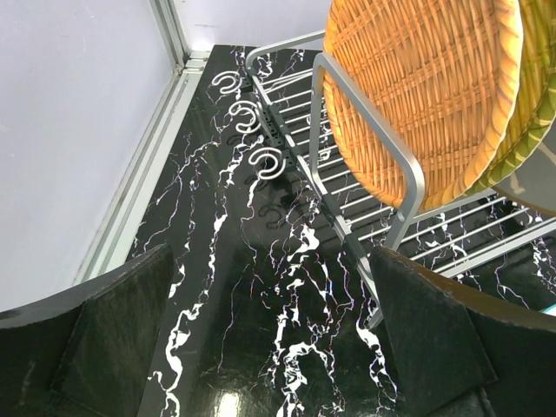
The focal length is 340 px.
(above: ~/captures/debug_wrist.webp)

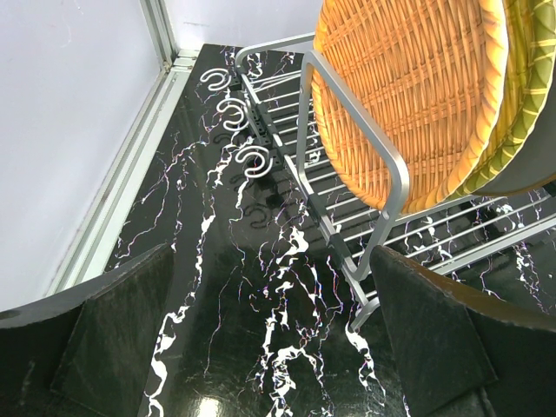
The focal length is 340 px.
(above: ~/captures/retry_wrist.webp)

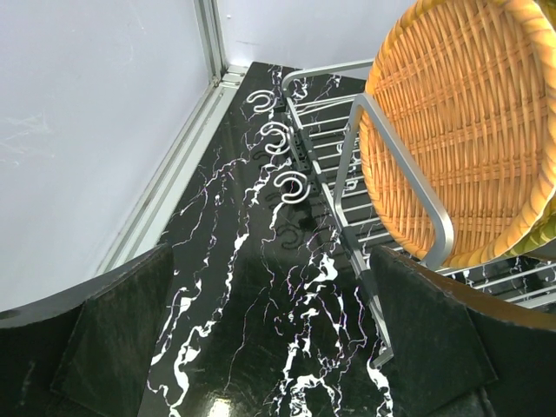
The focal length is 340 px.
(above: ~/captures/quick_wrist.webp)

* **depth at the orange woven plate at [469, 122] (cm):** 20.7
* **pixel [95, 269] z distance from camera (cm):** 49.2
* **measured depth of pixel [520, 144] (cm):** 17.0
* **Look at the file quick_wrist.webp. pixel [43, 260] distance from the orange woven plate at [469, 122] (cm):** 45.5
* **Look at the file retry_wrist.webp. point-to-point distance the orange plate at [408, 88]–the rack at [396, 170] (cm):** 5.4
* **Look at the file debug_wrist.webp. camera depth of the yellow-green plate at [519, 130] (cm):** 17.4
